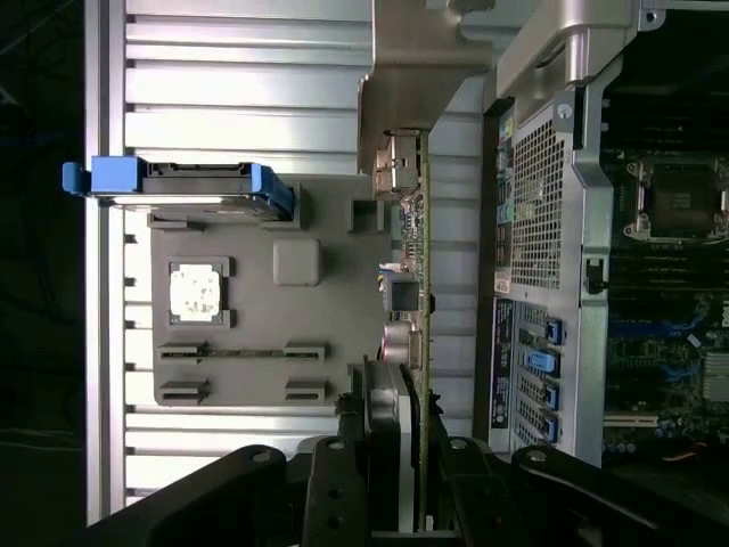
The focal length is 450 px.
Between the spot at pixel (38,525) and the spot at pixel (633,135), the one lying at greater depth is the spot at pixel (38,525).
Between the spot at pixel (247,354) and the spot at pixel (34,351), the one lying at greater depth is the spot at pixel (34,351).
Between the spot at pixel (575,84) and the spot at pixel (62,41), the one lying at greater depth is the spot at pixel (62,41).
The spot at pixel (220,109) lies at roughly 41 centimetres from the camera.
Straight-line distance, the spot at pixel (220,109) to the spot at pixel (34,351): 123 centimetres.
